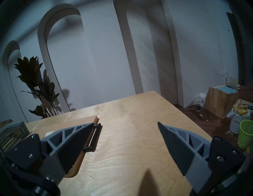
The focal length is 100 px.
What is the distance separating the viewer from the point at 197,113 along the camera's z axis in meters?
1.37

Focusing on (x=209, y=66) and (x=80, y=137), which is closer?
(x=80, y=137)

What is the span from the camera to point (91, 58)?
1.53 meters

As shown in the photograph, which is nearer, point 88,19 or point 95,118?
point 95,118

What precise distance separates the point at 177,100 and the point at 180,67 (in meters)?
0.67

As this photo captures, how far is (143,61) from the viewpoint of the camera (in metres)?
1.58

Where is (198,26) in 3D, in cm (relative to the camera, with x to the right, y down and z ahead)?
(119.1, -115.7, 122.7)

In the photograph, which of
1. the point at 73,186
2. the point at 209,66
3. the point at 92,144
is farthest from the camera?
the point at 209,66

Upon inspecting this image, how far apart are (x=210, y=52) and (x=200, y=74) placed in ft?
1.44

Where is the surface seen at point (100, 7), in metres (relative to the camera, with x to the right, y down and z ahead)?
(-0.351, -1.293, 1.137)

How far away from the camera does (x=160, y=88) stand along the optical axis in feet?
5.68

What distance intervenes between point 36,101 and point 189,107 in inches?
107.48

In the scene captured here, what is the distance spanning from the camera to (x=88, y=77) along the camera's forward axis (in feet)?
5.33

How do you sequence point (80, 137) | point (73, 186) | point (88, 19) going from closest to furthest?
point (80, 137)
point (73, 186)
point (88, 19)

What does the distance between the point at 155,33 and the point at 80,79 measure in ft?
4.79

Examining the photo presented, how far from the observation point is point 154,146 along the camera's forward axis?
21.4 centimetres

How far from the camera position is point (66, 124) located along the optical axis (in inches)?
15.32

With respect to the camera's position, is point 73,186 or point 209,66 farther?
point 209,66

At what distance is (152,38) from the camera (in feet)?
4.82

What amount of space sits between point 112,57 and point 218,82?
195.5 centimetres

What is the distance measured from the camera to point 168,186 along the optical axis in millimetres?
128

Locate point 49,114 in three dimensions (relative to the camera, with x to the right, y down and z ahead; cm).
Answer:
(-128.9, 27.7, 149.4)

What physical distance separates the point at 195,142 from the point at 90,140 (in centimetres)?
29.1
